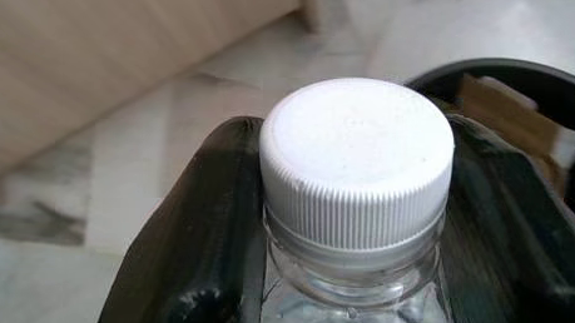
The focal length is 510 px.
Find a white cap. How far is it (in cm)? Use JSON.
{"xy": [357, 150], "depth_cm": 7.1}
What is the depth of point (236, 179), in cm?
6.9
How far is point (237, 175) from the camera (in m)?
0.07
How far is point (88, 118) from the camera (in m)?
0.76
